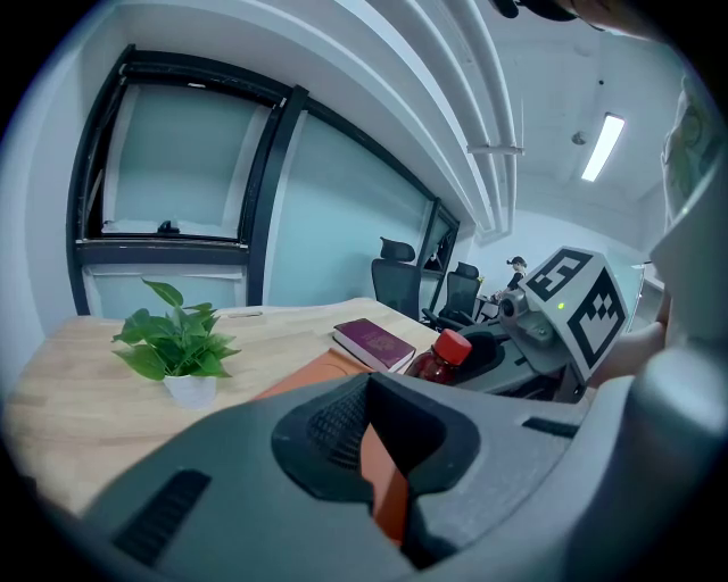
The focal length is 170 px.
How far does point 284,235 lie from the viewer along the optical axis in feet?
2.956

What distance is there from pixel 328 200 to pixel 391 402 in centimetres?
114.4

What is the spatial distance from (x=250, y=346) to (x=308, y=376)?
23.5 cm

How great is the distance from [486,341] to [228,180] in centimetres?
115.0

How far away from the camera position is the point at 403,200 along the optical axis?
1.487 m

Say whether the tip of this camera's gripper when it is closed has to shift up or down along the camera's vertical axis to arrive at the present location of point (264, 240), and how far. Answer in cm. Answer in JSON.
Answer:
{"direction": "up", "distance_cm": 29.2}

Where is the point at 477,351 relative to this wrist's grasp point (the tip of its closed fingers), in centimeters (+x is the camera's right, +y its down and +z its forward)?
(11.2, 1.3, 5.0)

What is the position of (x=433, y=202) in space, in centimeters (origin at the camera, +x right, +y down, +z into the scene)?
(79.5, -101.9, 180.1)

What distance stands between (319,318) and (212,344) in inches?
17.18

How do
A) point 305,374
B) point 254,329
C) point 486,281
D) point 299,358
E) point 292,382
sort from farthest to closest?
point 486,281, point 254,329, point 299,358, point 305,374, point 292,382

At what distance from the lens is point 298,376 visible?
0.889ft

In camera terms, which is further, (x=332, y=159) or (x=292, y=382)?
(x=332, y=159)

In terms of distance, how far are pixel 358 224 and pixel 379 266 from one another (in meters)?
0.390

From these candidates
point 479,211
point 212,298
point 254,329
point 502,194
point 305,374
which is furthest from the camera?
point 479,211

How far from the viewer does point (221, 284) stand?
72.8cm

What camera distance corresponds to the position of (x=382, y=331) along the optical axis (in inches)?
22.39

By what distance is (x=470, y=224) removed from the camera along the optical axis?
7.716 ft

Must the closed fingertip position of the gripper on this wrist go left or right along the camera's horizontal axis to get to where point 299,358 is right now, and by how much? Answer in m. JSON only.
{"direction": "left", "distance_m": 0.178}

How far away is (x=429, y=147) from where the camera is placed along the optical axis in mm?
972

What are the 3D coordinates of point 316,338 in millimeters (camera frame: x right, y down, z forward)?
(-154, 152, 520)

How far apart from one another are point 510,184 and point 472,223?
1080 mm

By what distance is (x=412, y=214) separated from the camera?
1662 mm

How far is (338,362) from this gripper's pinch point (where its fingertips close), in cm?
25.6

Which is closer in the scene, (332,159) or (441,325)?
(332,159)

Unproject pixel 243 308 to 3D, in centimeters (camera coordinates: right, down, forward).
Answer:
(-44.9, 6.9, 55.6)

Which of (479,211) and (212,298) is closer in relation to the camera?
(212,298)

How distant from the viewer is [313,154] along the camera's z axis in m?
0.822
